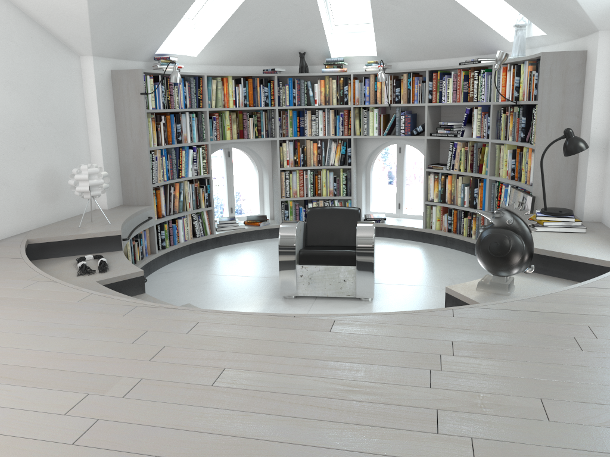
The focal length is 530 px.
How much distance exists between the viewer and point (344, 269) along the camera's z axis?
451 cm

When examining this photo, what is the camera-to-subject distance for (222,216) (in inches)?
992

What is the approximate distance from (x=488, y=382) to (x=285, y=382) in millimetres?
716

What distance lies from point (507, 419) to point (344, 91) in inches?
213

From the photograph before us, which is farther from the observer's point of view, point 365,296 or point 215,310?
point 365,296

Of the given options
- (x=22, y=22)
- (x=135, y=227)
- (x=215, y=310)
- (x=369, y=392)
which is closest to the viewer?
(x=369, y=392)

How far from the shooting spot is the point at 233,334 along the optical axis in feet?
7.56

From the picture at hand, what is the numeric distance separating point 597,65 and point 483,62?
1557 millimetres

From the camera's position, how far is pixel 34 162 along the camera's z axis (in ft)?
14.6

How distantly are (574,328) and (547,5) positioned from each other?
2.92 m

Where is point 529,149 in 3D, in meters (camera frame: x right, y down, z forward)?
(2.05, -0.58, 4.82)

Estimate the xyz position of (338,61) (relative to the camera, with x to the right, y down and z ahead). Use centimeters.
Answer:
(41, -186, 648)

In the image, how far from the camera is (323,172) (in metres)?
6.75

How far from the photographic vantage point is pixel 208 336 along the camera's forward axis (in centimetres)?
229

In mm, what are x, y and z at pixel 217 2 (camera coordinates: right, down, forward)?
(-958, -2299, 5757)

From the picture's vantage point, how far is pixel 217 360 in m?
2.06

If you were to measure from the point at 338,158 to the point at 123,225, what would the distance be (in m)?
3.02

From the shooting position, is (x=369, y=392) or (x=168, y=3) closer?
(x=369, y=392)

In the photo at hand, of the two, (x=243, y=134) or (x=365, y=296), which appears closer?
(x=365, y=296)

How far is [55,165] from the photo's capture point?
4.70 metres

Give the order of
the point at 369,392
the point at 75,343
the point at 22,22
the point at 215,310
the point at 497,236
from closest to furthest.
1. the point at 369,392
2. the point at 75,343
3. the point at 215,310
4. the point at 497,236
5. the point at 22,22

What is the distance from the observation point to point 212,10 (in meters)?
5.82

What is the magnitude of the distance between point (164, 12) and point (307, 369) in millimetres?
4170
